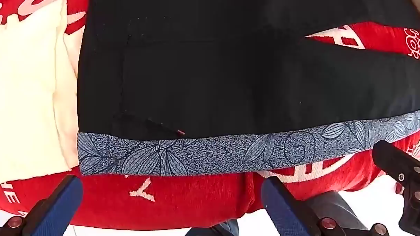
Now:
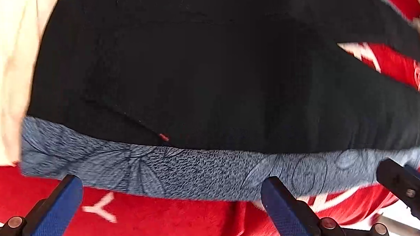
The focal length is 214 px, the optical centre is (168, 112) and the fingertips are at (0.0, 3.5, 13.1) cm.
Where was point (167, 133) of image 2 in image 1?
[182, 129]
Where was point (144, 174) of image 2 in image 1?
[171, 159]
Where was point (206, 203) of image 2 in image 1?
[220, 176]
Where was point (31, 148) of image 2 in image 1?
[87, 154]
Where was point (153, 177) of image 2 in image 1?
[177, 161]
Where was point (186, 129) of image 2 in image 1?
[195, 124]
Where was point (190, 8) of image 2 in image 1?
[186, 30]
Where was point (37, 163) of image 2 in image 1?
[93, 164]
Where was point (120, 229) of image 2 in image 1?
[157, 207]
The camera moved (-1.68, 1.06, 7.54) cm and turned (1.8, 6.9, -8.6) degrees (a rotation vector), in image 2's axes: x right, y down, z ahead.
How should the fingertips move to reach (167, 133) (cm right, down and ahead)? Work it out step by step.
In image 1: (182, 129)
Lens distortion: small
Without the rotation = (182, 129) rotated by (-1.8, -6.9, 8.6) degrees = (153, 136)
Parallax in x = 153 - 167 = -14 px
Pixels from centre = 153 - 168 = -15 px
Depth = (focal length · move right - pixels from centre · move ahead) / parallax = (214 · (-1.68) - (-15) · 7.54) / (-14) = (-359.52 - (-113.1)) / (-14) = -246.42 / (-14) = 17.6 cm
Right of the camera = (x - centre x) · depth / focal length = (167 - 168) · 17.6 / 214 = -0.1 cm
Down from the camera = (y - centre y) · depth / focal length = (133 - 112) · 17.6 / 214 = 1.7 cm
Offset = (right, down, depth) - fingertips = (-0.1, 1.7, 17.6) - (0.0, 3.5, 13.1) = (-0.1, -1.8, 4.5) cm
Between the fingers? no
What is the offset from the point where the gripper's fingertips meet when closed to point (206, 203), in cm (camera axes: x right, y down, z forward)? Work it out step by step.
In image 1: (220, 176)
Lens distortion: small
Without the rotation = (220, 176) rotated by (-1.8, -6.9, 8.6) degrees = (183, 187)
Parallax in x = 183 - 206 = -23 px
Pixels from centre = 183 - 168 = 15 px
Depth = (focal length · move right - pixels from centre · move ahead) / parallax = (214 · (-1.68) - 15 · 7.54) / (-23) = (-359.52 - 113.1) / (-23) = -472.62 / (-23) = 20.5 cm
Right of the camera ≈ 3.9 cm
Down from the camera ≈ 9.5 cm
Offset = (right, down, depth) - fingertips = (3.9, 9.5, 20.5) - (0.0, 3.5, 13.1) = (3.9, 6.0, 7.4) cm
Between the fingers? no
